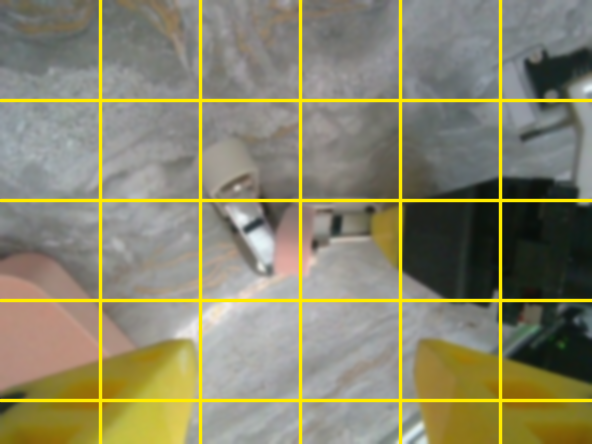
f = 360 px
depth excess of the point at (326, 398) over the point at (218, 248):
61 mm.
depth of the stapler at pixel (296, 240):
155 mm.
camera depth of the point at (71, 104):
173 mm.
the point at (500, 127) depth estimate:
261 mm.
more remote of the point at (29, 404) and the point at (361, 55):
The point at (361, 55).
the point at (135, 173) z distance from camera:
191 mm.
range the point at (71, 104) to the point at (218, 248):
105 mm.
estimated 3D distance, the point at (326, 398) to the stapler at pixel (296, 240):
180 mm.
